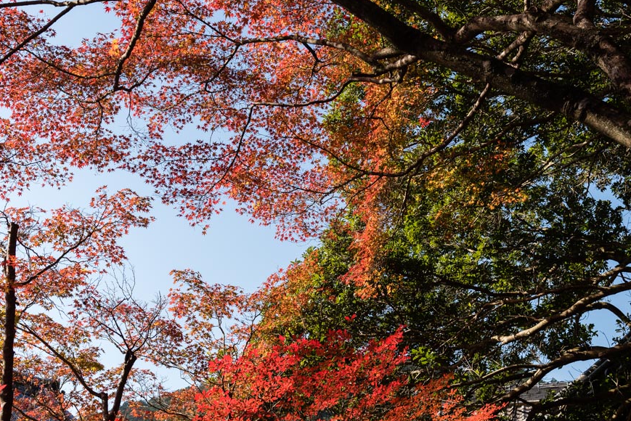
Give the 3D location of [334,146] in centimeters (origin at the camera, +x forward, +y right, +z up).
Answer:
(952, 36, 118)

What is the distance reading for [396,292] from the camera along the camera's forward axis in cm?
977

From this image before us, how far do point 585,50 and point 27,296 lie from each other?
8876mm

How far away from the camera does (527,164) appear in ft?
29.9

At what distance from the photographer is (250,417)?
5.89 metres

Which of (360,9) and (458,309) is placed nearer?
(360,9)

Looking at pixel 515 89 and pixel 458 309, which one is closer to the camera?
pixel 515 89

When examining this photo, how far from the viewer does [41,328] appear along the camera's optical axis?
9295mm

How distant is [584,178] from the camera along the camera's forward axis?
365 inches

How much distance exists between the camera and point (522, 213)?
9.31 metres

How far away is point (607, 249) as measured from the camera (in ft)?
27.2

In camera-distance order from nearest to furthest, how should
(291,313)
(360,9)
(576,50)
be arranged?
1. (576,50)
2. (360,9)
3. (291,313)

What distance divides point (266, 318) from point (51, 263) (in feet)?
15.4

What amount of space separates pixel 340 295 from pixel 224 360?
376 cm

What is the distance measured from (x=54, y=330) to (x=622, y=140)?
9.63 m

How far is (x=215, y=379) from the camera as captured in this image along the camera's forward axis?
35.8 ft

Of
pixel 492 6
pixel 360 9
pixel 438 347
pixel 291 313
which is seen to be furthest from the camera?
pixel 291 313

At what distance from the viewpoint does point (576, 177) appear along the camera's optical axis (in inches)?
375

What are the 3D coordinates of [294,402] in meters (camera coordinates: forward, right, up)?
(6.50, -0.27, -2.52)

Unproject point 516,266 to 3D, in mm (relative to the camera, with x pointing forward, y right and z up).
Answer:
(9067, 3663, -1029)

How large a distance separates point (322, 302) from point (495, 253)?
4.05 m

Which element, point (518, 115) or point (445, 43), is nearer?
point (445, 43)

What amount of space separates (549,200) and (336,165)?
4.02m
